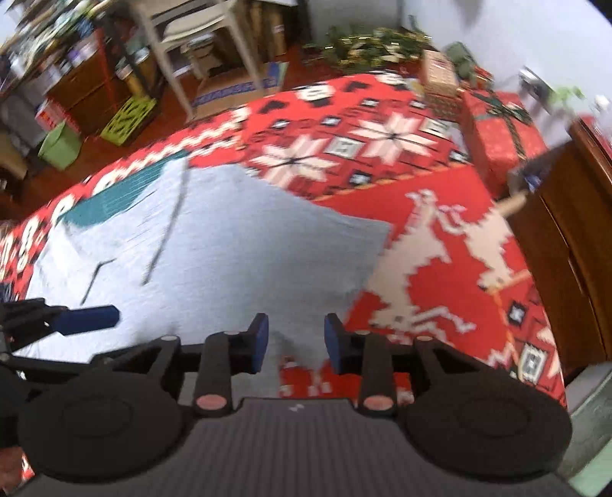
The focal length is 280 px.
> Estimate how far from the lens point x=129, y=197 is. I need it in millimeters.
356 mm
> Estimate how far from the lens point x=198, y=308 is. I need it in millimeters.
261 mm
> Estimate how far from the lens point x=404, y=289 is. I need it in millimeters.
235 mm
> Estimate how far from the lens point x=162, y=346 is. I need it in millimeters.
80 mm
